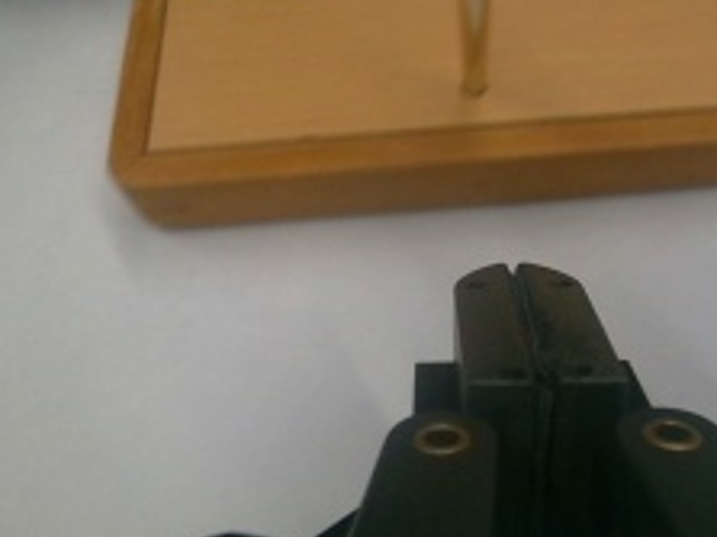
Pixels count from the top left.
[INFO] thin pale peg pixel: (474, 14)
